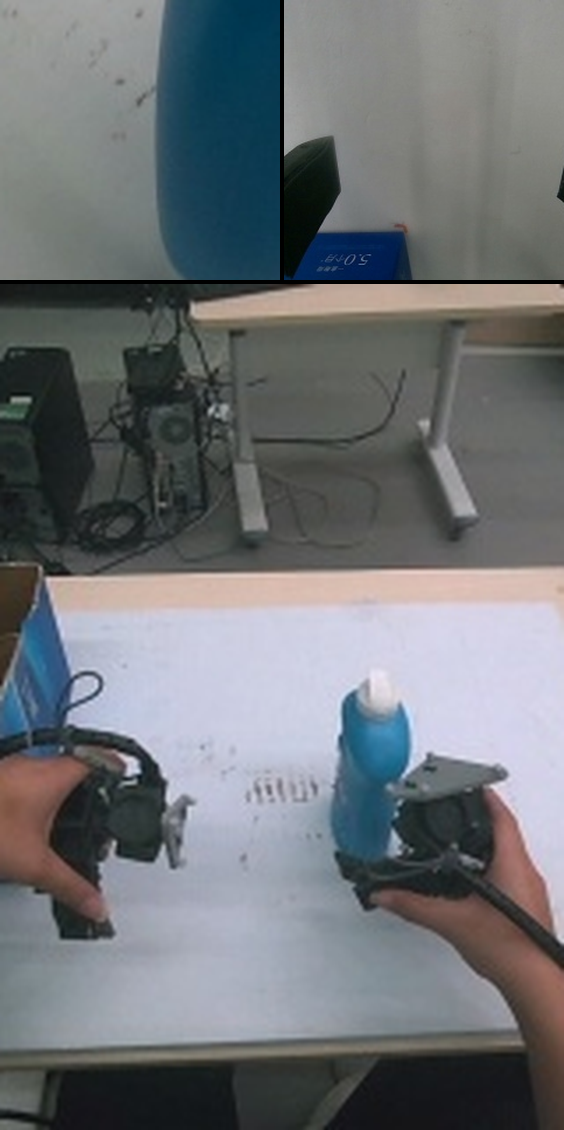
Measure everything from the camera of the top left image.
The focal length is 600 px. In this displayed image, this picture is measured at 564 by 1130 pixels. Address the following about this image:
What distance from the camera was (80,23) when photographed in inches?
7.45

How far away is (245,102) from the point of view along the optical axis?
0.253ft

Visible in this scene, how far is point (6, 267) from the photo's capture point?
6.00 inches

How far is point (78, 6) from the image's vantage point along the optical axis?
0.193 meters

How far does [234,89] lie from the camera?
0.252ft

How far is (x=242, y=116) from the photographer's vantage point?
7.9 centimetres

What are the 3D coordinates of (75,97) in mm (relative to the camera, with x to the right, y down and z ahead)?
(-18, -12, 176)

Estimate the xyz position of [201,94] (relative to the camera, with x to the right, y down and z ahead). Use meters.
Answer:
(0.009, -0.006, 0.082)

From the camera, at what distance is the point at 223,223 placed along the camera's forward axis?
0.320 ft

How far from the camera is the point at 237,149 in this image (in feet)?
0.274

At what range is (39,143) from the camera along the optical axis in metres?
0.169
